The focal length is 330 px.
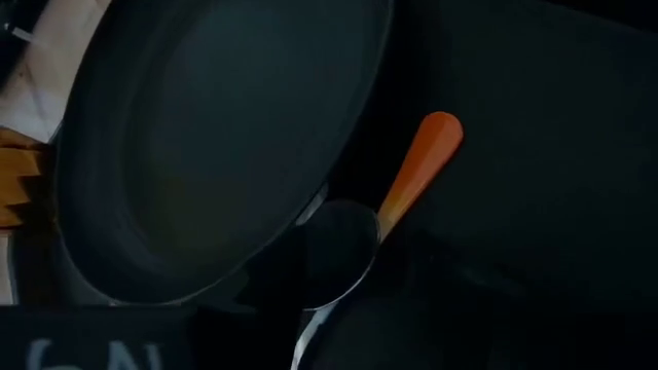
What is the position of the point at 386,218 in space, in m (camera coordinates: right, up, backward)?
(0.022, -0.012, -0.133)

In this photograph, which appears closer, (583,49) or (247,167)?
(583,49)

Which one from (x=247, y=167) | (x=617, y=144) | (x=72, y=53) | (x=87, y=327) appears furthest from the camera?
(x=72, y=53)

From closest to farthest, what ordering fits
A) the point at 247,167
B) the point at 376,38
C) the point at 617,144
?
the point at 617,144 → the point at 376,38 → the point at 247,167

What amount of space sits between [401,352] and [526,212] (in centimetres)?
6.6

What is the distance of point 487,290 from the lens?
2.57 inches

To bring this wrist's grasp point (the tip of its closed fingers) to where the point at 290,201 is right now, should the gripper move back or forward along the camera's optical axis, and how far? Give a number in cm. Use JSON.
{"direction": "forward", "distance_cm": 4.3}

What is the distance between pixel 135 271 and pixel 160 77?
138 mm

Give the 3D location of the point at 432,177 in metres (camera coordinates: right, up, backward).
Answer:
(0.039, 0.004, -0.130)

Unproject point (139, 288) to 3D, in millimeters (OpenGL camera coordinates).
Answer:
(-100, -52, -172)

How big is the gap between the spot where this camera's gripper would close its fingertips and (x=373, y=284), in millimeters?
28

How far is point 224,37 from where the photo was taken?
21.3 centimetres

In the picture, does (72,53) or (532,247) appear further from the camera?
(72,53)

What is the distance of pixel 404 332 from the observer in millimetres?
121

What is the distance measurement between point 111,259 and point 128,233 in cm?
1.8

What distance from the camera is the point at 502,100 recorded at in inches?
4.88

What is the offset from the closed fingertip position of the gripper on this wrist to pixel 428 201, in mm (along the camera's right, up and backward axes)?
(27, 14, -19)

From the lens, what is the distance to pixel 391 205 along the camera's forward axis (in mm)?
134

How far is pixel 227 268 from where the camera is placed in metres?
0.159

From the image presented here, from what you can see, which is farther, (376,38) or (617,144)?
(376,38)

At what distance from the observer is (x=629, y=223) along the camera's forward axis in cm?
9.7

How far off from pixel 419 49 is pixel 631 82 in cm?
7.5

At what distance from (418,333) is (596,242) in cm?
6.4

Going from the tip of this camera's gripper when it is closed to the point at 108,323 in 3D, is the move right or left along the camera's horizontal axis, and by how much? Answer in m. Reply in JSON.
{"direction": "left", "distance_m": 0.033}

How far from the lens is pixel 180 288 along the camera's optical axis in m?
0.164

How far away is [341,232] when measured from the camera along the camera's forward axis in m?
0.134

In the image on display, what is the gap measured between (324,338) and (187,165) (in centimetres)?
13.1
